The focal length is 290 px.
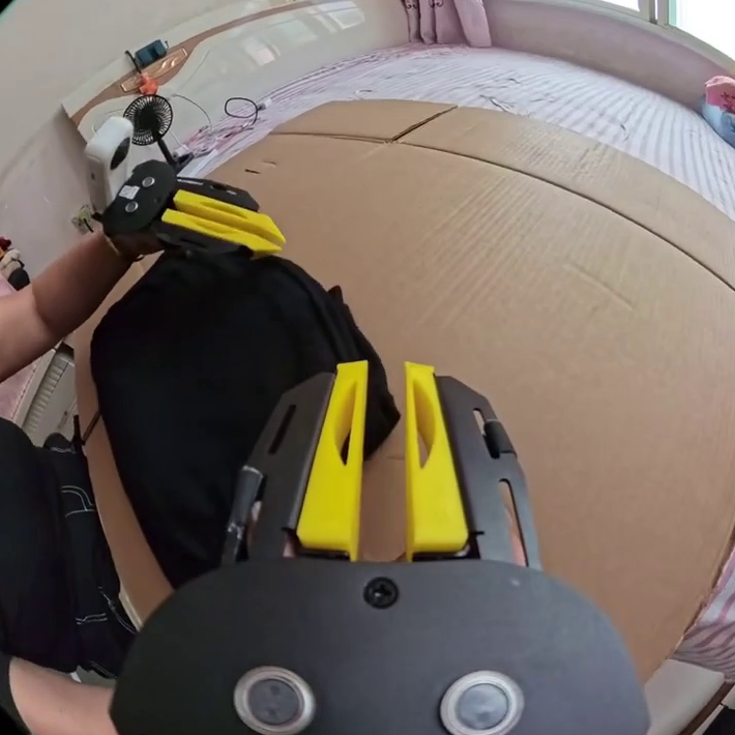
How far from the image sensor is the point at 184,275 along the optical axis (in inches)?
18.83

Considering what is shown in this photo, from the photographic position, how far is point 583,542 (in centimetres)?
18.6

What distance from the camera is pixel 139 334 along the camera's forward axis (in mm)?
434

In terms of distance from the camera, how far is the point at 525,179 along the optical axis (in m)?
0.417

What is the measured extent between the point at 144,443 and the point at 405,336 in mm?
370

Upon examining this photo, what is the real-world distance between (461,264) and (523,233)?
118 millimetres

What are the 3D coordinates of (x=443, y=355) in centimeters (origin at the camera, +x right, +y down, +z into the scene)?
(8.2, -1.3, 30.4)

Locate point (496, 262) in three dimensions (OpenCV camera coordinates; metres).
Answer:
(0.168, -0.139, 0.345)

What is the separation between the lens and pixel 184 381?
358 millimetres

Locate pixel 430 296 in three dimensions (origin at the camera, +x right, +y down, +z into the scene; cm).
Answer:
(7.6, -8.7, 34.4)

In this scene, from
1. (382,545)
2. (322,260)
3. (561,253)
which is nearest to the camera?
(382,545)

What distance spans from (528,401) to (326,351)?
0.219 meters

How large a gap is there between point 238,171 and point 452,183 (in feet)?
2.273

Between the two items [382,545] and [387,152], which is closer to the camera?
[382,545]

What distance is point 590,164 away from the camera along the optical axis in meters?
0.411

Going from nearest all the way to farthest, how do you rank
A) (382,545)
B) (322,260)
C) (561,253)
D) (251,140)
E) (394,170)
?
(382,545), (561,253), (322,260), (394,170), (251,140)

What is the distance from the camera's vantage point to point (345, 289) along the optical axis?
1.251ft

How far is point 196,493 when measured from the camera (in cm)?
27.0

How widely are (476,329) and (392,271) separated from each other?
0.462 feet

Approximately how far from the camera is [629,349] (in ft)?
0.817

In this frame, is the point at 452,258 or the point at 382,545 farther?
the point at 452,258

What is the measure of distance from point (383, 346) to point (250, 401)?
6.49 inches

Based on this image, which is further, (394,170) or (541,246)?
(394,170)
